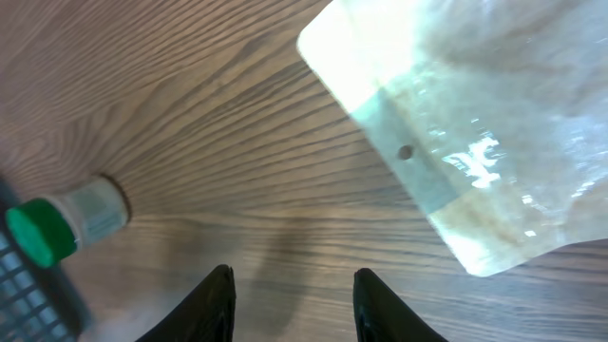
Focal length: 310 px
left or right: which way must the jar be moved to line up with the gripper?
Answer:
right
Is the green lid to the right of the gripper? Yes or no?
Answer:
No
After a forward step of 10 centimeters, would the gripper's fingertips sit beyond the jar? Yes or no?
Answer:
No
